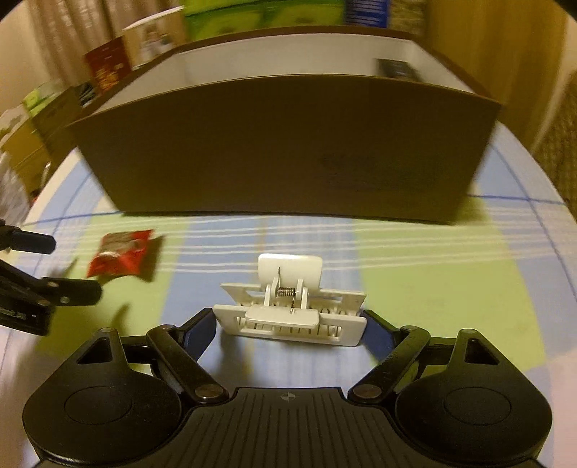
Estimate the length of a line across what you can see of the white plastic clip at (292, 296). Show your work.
Physical size ≈ 7.0 cm
Edge pixels: (226, 291), (361, 303)
Size in the image = √((361 − 226)² + (303 − 291)²) = 136 px
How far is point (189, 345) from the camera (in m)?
0.101
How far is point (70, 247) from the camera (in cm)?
23.1
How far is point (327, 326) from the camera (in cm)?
12.8
